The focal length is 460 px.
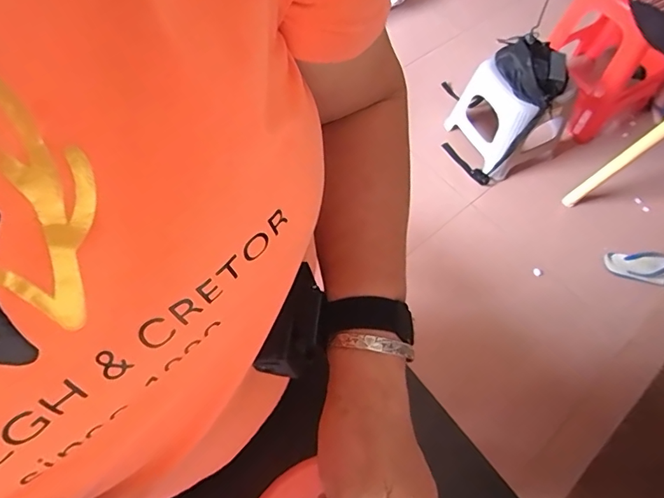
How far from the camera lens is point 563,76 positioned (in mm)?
1290

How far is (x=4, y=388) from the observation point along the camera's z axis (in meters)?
0.15

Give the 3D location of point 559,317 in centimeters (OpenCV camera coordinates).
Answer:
(67.5, 19.8, 136.0)

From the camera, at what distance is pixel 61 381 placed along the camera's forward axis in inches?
6.28

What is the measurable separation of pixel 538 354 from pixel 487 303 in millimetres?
204

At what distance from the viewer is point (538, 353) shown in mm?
1299

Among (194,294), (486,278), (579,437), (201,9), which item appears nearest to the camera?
(201,9)

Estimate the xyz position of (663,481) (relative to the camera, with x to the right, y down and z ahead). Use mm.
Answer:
(821, 572, 1158)

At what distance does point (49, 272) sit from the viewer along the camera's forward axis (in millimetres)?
144

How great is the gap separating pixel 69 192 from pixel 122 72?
0.133 ft

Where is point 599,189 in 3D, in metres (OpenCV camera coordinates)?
(0.905, -0.202, 1.509)

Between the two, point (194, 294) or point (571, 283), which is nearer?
point (194, 294)

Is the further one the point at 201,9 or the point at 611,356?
the point at 611,356

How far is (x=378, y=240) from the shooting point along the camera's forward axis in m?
0.31

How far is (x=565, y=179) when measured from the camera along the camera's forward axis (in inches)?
61.32

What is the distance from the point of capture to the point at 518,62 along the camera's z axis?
1.32m

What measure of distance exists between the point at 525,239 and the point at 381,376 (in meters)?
1.36

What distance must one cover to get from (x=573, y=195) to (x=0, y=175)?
1.64 metres

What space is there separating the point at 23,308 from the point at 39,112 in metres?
0.06

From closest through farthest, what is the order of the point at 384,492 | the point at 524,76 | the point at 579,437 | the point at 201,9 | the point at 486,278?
the point at 201,9
the point at 384,492
the point at 579,437
the point at 524,76
the point at 486,278

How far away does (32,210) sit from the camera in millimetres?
138

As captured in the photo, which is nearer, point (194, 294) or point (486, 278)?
point (194, 294)

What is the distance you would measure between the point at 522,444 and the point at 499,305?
14.91 inches
